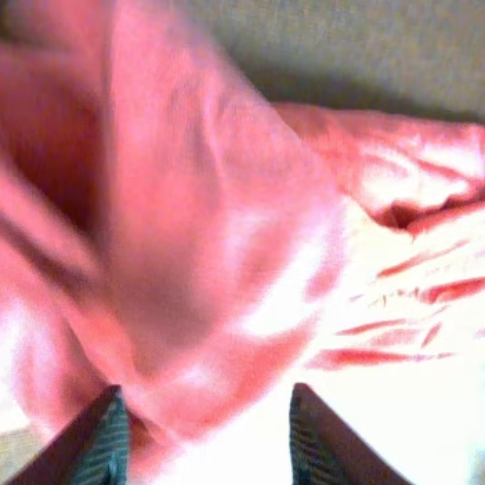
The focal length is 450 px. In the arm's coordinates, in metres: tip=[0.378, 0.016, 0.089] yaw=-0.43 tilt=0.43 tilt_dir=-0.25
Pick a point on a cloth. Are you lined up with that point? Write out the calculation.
Cloth: at (69, 223)
Spot straight below the gripper: (129, 284)
Error right in the picture: about -0.015 m
Error up in the picture: about 0.018 m
Picture right, in the arm's axes = (cos(yaw), sin(yaw)) = (cos(-0.43), sin(-0.43)) = (0.909, -0.417)
Picture up, in the arm's axes = (-sin(yaw), cos(yaw)) = (0.417, 0.909)
Move = error right * picture right + error up * picture up = -0.015 * (0.909, -0.417) + 0.018 * (0.417, 0.909) = (-0.006, 0.023) m
Target = tip + move = (0.378, 0.016) + (-0.006, 0.023) = (0.372, 0.039) m
Distance to move = sqrt((-0.006)^2 + 0.023^2) = 0.024 m
Lined up (within 0.02 m)? 0.024 >= 0.02, so no
